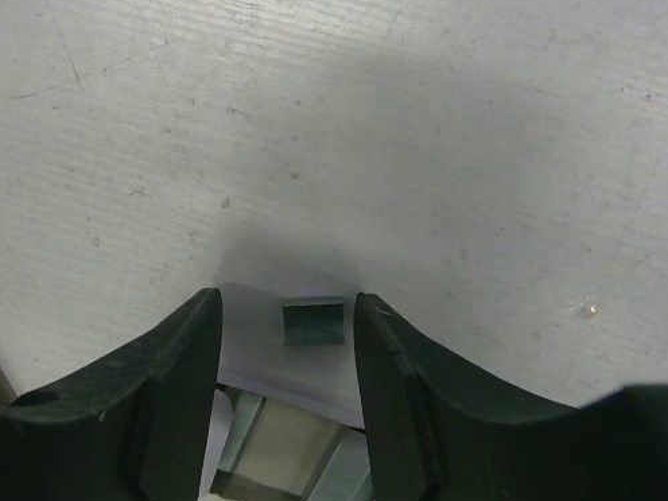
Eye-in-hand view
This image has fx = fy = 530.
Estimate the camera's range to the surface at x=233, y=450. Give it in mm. 164 mm.
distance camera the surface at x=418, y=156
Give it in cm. 14.0 cm.
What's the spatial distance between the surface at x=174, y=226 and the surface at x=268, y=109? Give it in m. 0.042 m.
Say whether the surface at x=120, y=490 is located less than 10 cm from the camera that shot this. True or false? True.
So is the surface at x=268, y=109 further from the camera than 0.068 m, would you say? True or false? True.
